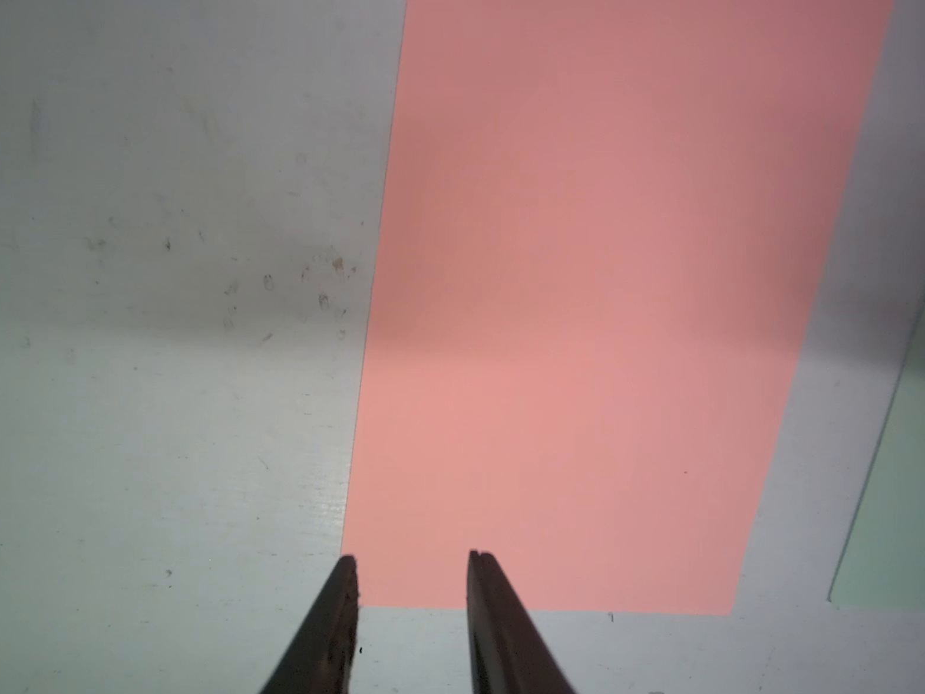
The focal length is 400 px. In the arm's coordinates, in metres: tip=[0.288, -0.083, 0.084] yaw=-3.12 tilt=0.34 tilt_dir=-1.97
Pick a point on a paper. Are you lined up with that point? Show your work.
Paper: at (623, 145)
Where the gripper would land: (393, 443)
Gap right in the picture ≈ 0.099 m
Gap up in the picture ≈ 0.117 m
Picture right, in the arm's axes = (cos(yaw), sin(yaw)) = (cos(-3.12), sin(-3.12)) = (-1.000, -0.022)
Picture up, in the arm's axes = (-sin(yaw), cos(yaw)) = (0.022, -1.000)
Move = gap right · picture right + gap up · picture up = 0.099 · (-1.000, -0.022) + 0.117 · (0.022, -1.000) = (-0.096, -0.119) m
Target = tip + move = (0.288, -0.083) + (-0.096, -0.119) = (0.192, -0.202) m
Distance to move = √((-0.096)² + (-0.119)²) = 0.153 m
Lined up (within 0.02 m)? 0.153 ≥ 0.02, so no
